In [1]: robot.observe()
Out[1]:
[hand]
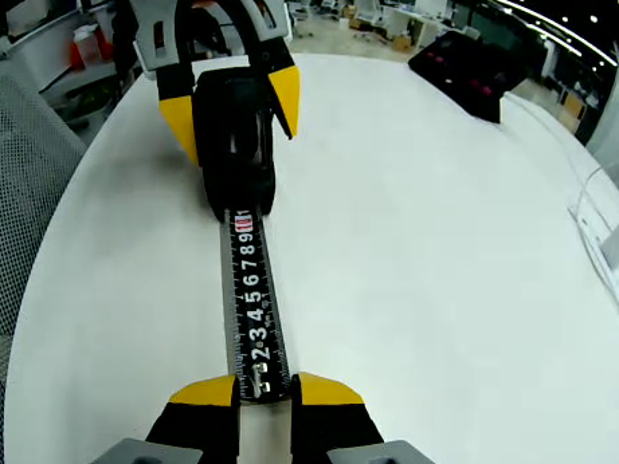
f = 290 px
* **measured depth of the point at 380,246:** 18.6 cm.
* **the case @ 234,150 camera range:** 15.6 cm.
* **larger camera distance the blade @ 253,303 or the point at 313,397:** The blade @ 253,303.
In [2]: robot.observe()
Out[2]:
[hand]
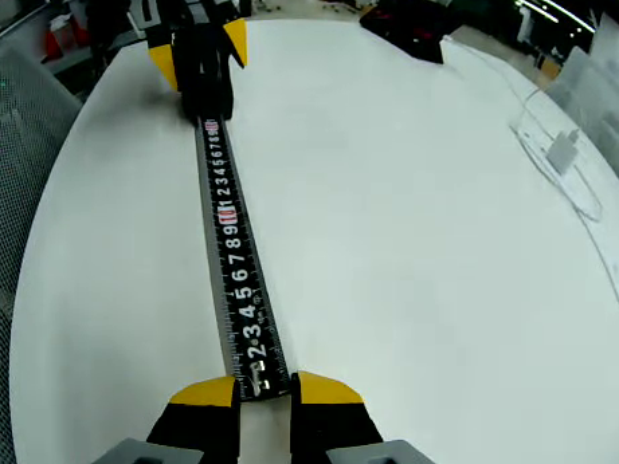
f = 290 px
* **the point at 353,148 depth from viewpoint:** 23.2 cm.
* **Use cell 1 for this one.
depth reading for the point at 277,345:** 12.4 cm.
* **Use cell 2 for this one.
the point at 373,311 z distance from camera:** 15.3 cm.
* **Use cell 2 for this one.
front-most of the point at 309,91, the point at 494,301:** The point at 494,301.
